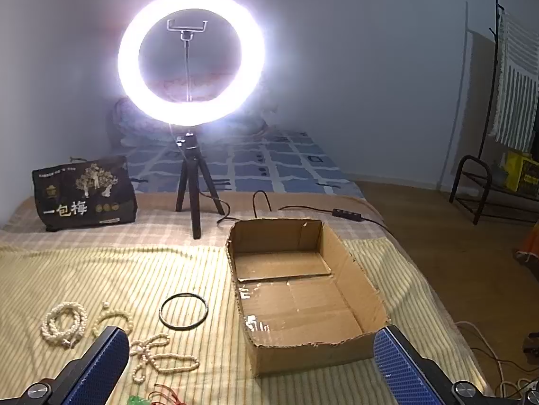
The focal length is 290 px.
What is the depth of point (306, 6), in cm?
128.5
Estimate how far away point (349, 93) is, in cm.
159.7
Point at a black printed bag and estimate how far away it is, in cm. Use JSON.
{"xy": [87, 194], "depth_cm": 55.5}
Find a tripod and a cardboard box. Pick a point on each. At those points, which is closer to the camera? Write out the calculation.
Tripod: pixel (193, 162), depth: about 54.9 cm
Cardboard box: pixel (311, 309), depth: about 40.0 cm
Depths: 40.0 < 54.9
Closer to the camera: cardboard box
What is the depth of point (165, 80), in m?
0.456
